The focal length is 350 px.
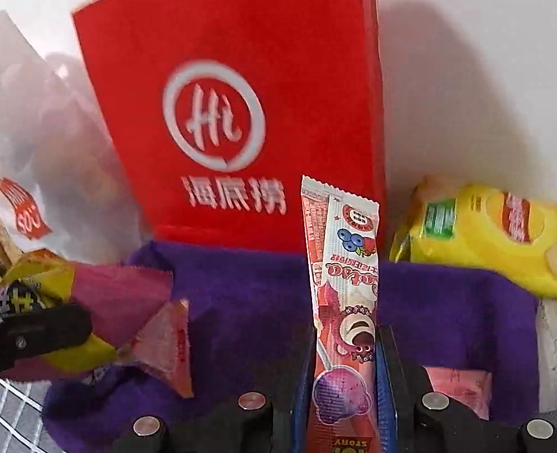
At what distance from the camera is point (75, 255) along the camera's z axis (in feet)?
1.157

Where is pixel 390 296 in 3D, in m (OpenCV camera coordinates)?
(0.086, 0.054, 0.254)

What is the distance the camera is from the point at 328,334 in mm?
109

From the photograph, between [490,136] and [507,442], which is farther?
[490,136]

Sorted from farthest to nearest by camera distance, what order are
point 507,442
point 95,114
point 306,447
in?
point 95,114 → point 306,447 → point 507,442

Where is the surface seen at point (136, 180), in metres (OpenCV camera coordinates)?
(-0.135, -0.044, 0.304)

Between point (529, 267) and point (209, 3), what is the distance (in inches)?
11.81

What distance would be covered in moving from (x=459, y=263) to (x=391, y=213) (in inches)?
4.88

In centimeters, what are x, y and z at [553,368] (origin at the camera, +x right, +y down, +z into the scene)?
(20.0, 10.5, 17.9)

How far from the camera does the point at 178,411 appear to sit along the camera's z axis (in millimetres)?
221

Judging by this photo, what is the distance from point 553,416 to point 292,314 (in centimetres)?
21.6

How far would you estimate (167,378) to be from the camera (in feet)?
0.745

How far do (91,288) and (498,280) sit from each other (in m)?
0.263

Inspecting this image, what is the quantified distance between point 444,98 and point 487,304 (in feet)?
0.623

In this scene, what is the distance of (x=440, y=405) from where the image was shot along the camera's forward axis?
6.9cm

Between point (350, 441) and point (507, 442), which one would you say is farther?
point (350, 441)

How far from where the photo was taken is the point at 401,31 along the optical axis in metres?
0.257

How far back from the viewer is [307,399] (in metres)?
0.089

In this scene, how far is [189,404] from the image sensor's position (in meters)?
0.224

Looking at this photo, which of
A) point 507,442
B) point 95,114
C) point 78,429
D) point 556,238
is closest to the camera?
point 507,442

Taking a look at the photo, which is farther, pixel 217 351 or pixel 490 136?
pixel 490 136

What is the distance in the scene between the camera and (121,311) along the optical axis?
0.500 feet

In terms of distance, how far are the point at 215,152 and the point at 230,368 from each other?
0.527ft
